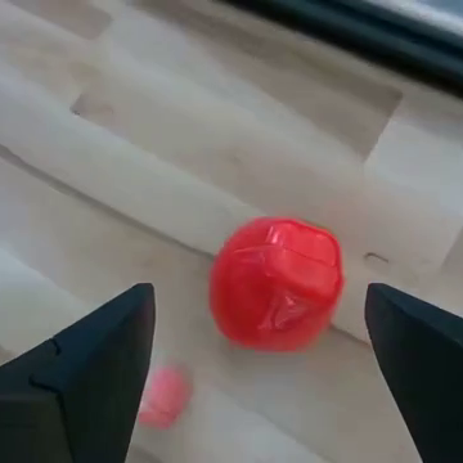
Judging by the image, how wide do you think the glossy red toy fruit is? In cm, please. 5.3
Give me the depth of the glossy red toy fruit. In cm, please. 16.0
